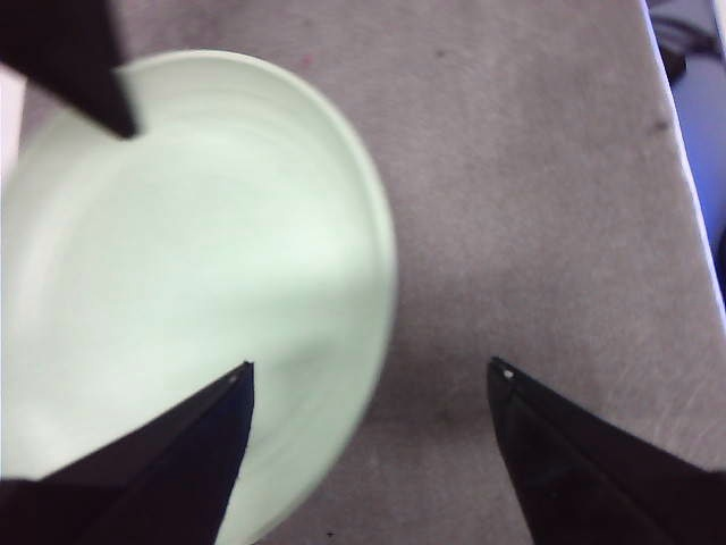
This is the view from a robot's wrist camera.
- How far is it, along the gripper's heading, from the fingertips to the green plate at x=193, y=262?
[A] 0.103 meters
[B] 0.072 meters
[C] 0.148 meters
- [A]
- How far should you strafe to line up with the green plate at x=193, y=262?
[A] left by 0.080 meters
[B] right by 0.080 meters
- [A]
